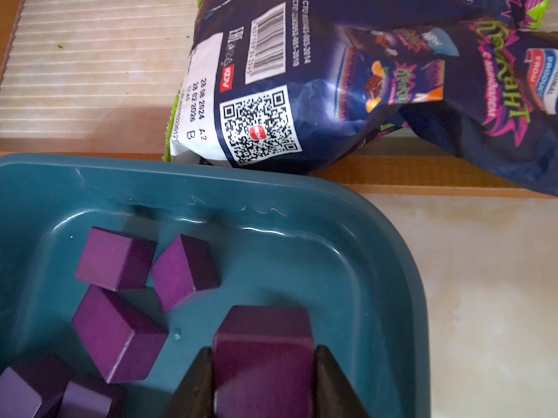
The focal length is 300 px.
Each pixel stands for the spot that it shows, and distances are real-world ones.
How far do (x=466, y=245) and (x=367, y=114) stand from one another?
0.11 metres

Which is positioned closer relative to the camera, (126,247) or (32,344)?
(126,247)

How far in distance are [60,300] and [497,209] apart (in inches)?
11.14

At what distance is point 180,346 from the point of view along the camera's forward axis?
0.19m

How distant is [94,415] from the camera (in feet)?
0.55

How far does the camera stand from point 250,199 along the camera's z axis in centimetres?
15.4

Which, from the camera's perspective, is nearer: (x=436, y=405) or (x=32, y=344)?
(x=436, y=405)

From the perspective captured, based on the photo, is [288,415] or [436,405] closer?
[288,415]

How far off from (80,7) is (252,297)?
0.28m

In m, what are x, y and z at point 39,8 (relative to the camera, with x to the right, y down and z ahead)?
(-0.219, -0.171, 0.252)

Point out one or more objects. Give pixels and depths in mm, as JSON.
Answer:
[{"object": "purple snack bag", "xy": [409, 75], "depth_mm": 114}, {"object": "purple brick", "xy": [263, 389], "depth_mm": 83}]

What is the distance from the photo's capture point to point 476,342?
0.17 m

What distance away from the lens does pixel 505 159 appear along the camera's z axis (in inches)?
5.37

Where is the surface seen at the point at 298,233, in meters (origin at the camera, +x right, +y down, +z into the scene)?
(0.011, 0.014, 0.187)

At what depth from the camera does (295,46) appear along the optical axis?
0.12 metres

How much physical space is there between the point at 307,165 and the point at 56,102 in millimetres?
223

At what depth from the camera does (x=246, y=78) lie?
0.13m

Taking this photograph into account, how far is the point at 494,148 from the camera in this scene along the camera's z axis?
0.432ft
